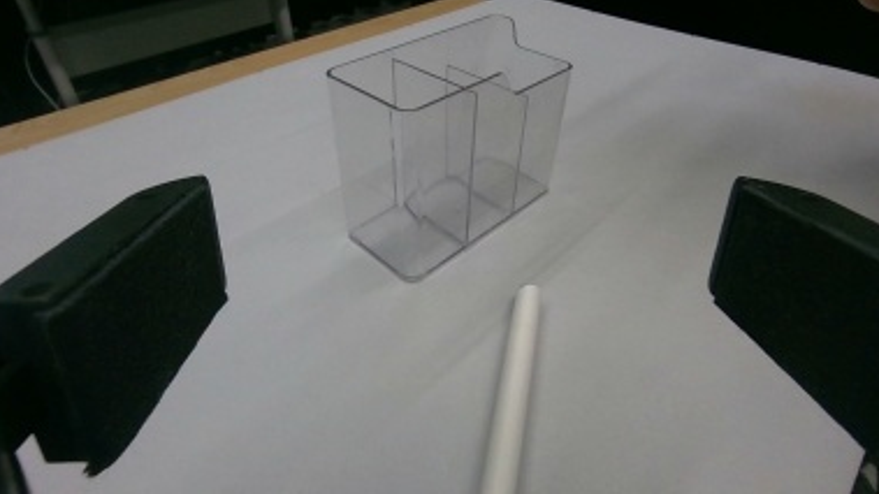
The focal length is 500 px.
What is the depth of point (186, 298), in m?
0.076
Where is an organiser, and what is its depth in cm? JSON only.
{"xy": [448, 105], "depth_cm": 21.9}
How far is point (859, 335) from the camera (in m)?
0.064
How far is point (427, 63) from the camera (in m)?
0.281
